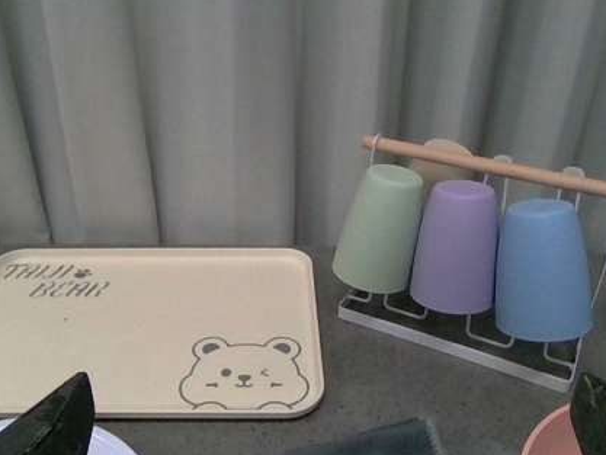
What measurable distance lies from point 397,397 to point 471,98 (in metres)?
0.37

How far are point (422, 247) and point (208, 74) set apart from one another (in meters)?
0.31

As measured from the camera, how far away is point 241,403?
50.5cm

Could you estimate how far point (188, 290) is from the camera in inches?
26.32

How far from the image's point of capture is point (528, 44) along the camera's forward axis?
691 mm

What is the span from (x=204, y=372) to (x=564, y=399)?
33.1cm

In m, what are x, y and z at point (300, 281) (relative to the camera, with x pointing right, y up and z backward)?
(-0.004, -0.065, -0.689)

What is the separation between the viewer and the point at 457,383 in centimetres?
54.0

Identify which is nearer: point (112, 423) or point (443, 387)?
point (112, 423)

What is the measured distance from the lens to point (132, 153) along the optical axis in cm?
69.6

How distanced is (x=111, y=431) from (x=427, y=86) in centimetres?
52.0

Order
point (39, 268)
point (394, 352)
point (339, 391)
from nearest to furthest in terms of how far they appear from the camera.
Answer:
point (339, 391) → point (394, 352) → point (39, 268)

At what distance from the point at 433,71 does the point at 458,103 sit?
0.157ft

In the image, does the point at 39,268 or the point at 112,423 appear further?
the point at 39,268

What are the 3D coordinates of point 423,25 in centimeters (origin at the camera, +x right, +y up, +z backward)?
(13.9, 23.4, -68.9)

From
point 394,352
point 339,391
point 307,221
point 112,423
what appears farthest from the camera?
point 307,221

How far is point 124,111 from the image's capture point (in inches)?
26.43

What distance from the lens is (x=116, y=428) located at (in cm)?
47.7

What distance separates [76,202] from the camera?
2.410 ft

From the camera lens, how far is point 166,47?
25.48 inches

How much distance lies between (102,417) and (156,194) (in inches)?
13.05

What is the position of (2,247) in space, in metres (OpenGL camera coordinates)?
(-0.397, -0.027, -0.742)

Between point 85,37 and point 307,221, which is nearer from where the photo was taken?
point 85,37
